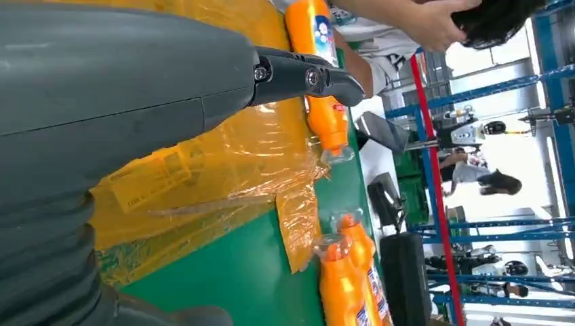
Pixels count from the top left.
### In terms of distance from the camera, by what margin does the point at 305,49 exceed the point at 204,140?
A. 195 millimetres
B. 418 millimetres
A

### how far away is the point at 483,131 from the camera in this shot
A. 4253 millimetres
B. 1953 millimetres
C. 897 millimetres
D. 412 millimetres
A

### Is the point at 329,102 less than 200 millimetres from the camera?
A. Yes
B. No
B

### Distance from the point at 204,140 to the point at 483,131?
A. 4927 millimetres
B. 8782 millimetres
A

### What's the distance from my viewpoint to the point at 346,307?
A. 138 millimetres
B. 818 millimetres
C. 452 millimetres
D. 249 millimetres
C

